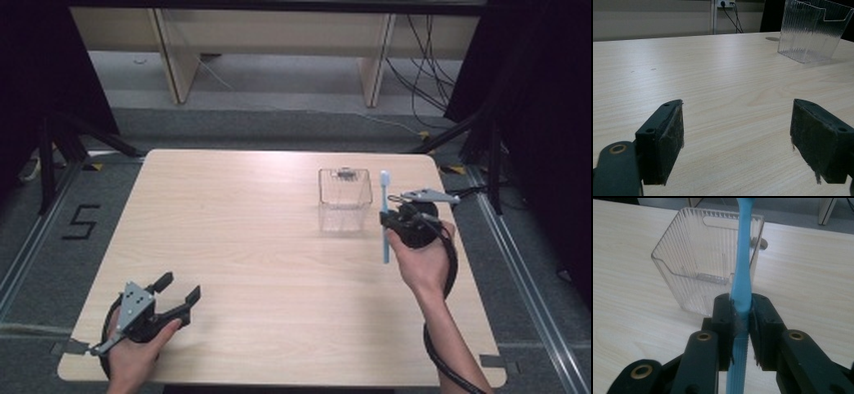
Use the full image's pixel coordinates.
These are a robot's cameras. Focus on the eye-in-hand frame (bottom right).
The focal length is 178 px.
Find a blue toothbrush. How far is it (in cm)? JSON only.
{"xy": [742, 284], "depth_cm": 9.3}
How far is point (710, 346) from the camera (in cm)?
6.4
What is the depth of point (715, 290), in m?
0.207
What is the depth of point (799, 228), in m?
0.382
